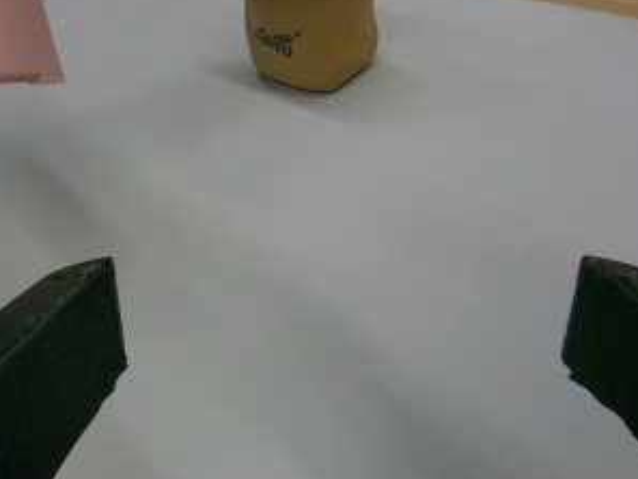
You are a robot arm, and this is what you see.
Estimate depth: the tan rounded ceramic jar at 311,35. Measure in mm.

Looks like 263 millimetres.

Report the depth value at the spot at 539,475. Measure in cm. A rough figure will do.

Estimated at 13 centimetres.

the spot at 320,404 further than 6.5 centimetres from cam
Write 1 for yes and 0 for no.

1

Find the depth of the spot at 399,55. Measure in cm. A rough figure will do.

It's about 31 centimetres away.

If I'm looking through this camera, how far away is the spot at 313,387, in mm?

Somewhere near 161 millimetres.

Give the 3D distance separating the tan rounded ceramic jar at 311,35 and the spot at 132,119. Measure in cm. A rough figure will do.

approx 13 centimetres

